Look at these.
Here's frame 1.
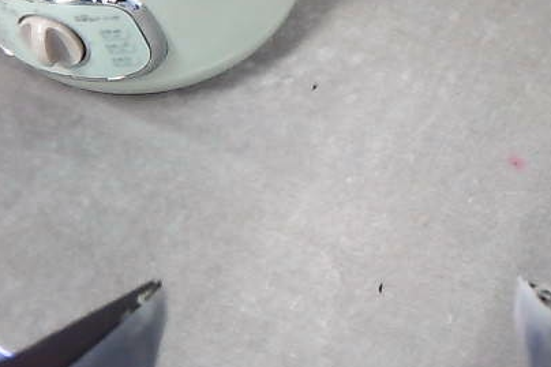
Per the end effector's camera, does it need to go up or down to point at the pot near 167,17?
up

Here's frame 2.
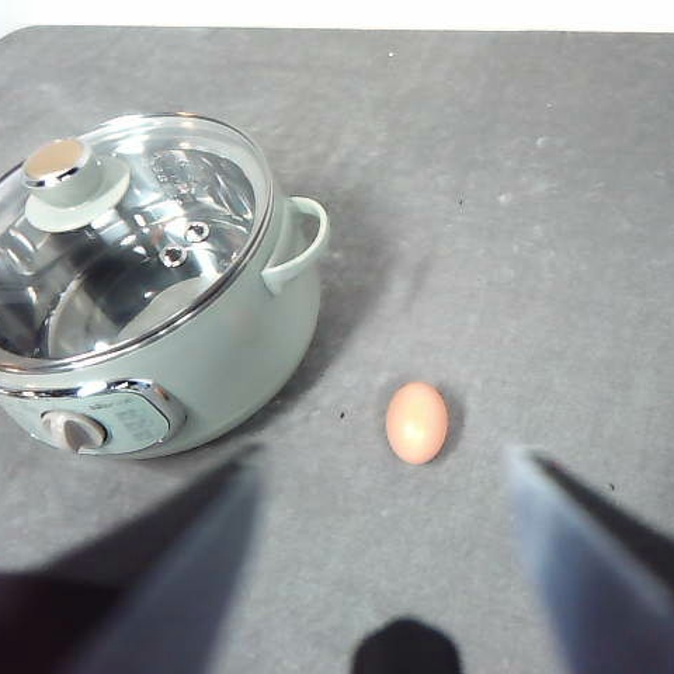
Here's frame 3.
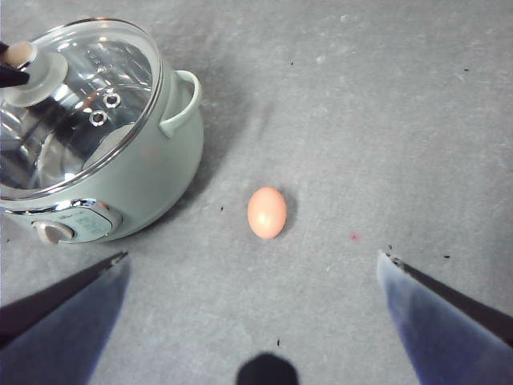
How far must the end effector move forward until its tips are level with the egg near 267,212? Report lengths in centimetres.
around 24.1 centimeters

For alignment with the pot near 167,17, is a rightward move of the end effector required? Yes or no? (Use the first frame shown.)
no

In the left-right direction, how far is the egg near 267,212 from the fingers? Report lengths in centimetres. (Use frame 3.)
right: 0.4 centimeters

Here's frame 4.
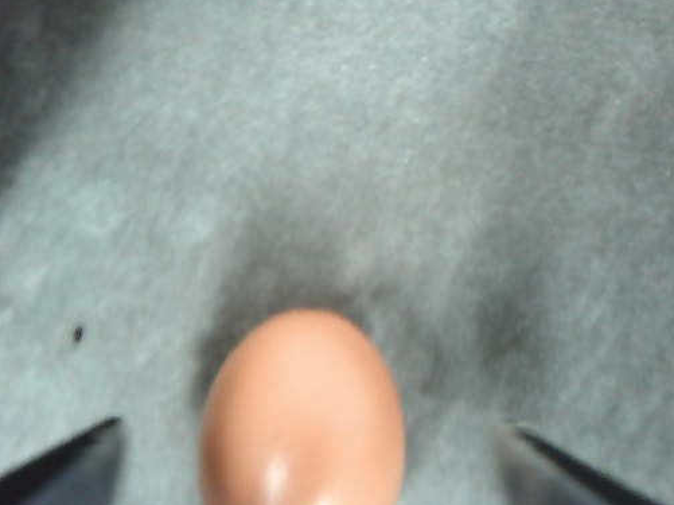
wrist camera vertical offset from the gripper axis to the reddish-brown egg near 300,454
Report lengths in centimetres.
up: 0.6 centimeters

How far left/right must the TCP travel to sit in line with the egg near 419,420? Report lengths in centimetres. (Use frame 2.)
right: 1.3 centimeters

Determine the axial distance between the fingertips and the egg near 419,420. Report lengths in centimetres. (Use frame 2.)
around 26.5 centimeters

